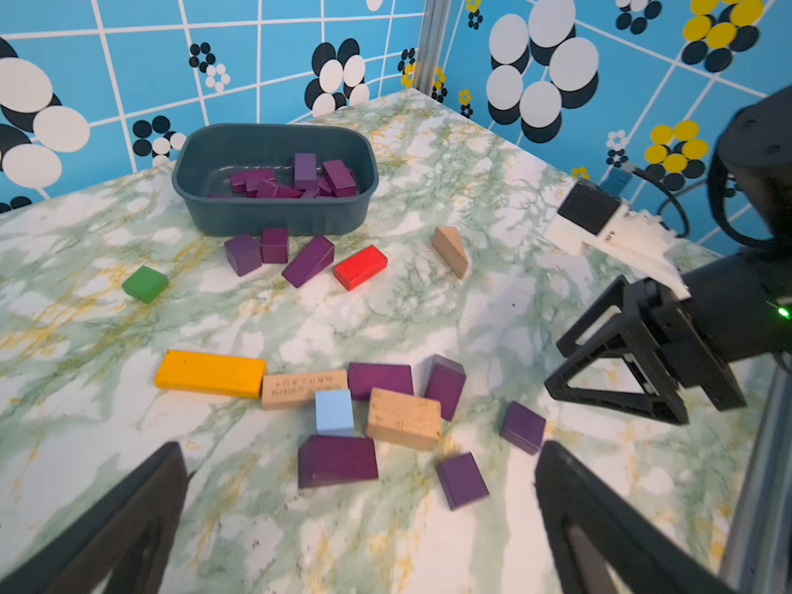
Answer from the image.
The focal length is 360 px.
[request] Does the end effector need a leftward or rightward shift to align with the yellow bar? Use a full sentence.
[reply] The side of the gripper that the yellow bar is on is the left.
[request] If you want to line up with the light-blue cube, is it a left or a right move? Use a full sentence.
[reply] Aligning the TCP with the light-blue cube requires a shift to the left.
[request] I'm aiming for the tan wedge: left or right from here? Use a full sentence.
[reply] Compared with the jaws, the tan wedge is off to the right.
